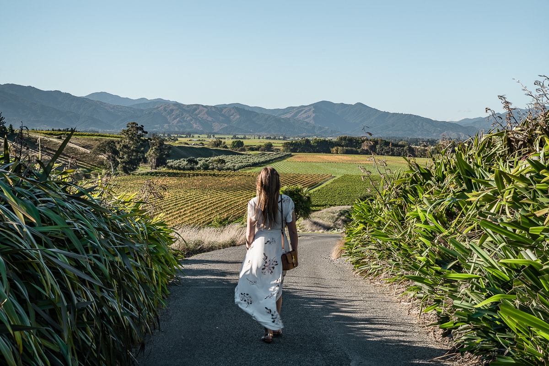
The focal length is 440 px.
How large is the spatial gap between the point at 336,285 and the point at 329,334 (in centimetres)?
284

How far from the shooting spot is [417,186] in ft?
23.2

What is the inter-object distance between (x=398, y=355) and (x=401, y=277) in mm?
2249

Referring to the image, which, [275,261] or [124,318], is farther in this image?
[275,261]

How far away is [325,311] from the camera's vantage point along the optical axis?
5.88 m

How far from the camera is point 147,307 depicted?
15.3ft

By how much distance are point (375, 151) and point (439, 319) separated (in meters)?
5.74

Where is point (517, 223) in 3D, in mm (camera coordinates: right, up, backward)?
(2200, -362, -3945)

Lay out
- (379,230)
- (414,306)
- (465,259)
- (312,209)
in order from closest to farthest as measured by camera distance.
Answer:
(465,259), (414,306), (379,230), (312,209)

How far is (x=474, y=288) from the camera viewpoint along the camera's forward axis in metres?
4.30

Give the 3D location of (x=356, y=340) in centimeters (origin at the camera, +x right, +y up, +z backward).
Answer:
(89, -172, -475)

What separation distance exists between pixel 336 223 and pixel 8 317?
40.6 meters

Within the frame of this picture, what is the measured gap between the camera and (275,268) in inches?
193

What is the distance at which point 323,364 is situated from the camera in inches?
161

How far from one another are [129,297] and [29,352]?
147 centimetres

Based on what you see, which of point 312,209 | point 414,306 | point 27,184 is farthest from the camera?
point 312,209

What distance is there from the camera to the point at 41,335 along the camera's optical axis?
9.30 ft

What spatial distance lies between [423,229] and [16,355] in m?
4.94

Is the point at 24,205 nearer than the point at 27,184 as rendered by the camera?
Yes

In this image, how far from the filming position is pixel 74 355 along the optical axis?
10.1 ft

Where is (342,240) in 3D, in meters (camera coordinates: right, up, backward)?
(1.75, -1.49, -11.25)

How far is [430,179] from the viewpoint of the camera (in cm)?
715

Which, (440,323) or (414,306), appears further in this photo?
(414,306)
